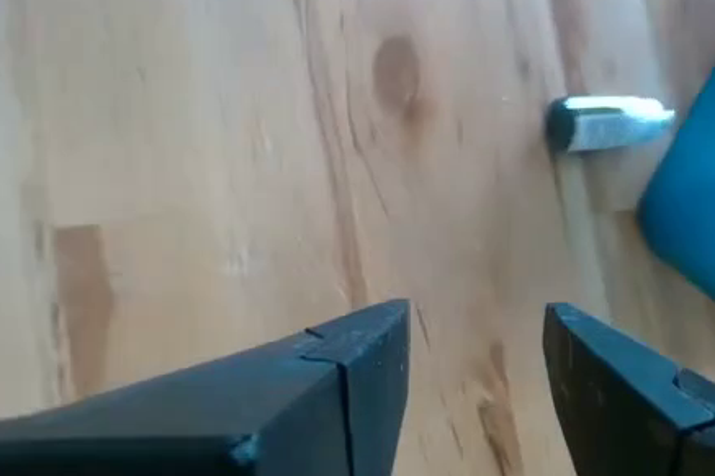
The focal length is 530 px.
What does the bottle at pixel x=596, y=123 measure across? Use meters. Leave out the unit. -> 0.018
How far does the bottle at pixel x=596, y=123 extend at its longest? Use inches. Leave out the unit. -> 1.8
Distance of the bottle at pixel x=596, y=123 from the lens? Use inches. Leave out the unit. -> 7.2
